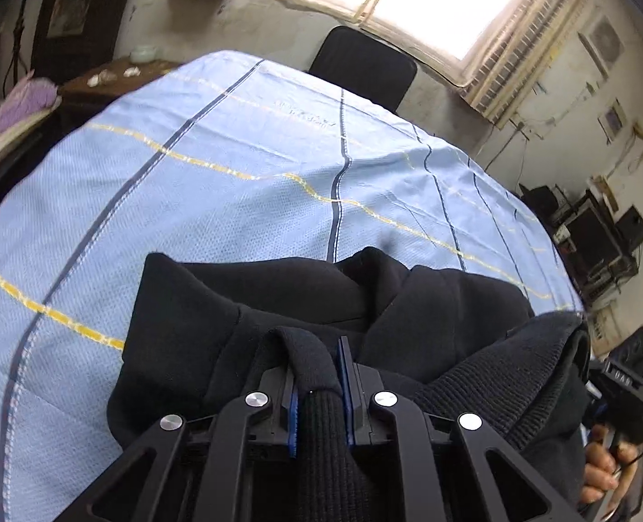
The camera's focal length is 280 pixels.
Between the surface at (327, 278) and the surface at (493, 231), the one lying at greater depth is the surface at (493, 231).
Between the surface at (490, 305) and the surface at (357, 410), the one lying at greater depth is the surface at (490, 305).
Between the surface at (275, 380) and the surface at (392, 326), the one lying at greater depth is the surface at (392, 326).
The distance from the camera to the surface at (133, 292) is 0.117 meters.
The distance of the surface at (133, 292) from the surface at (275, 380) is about 0.088 meters.
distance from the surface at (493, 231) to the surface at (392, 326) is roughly 0.359 meters
